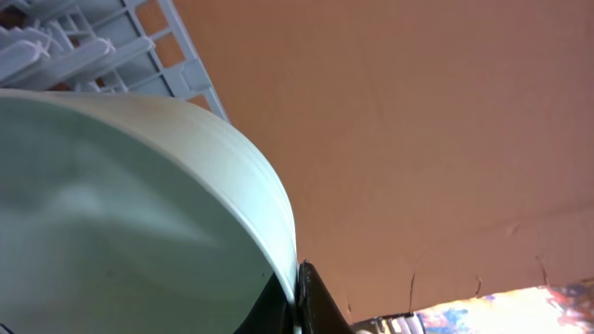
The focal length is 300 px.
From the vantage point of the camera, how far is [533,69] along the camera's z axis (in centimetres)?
36.6

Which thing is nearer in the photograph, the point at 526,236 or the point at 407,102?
the point at 407,102

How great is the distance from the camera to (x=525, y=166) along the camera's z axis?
0.42 meters

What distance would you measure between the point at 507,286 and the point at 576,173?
8.52 inches

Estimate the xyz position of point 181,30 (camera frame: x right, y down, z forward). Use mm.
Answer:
(-106, -129, 282)

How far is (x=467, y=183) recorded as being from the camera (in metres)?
0.43

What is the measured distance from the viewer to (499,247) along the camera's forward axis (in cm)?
47.7

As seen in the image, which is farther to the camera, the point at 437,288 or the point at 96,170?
the point at 437,288

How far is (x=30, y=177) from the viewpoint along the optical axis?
0.12 m

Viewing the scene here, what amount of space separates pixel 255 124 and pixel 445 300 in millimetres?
450

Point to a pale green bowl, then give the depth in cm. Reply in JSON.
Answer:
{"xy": [121, 213], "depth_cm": 13.9}

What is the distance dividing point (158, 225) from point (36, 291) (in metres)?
0.05

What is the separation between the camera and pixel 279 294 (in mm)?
70

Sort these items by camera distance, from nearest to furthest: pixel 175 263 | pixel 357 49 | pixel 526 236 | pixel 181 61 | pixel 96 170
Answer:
pixel 96 170 < pixel 175 263 < pixel 181 61 < pixel 357 49 < pixel 526 236

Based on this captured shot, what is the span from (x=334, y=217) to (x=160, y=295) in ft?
1.15

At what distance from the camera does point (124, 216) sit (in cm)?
14.0

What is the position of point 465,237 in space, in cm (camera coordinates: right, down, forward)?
(27.1, 11.2, 47.3)

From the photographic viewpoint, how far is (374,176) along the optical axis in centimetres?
43.7
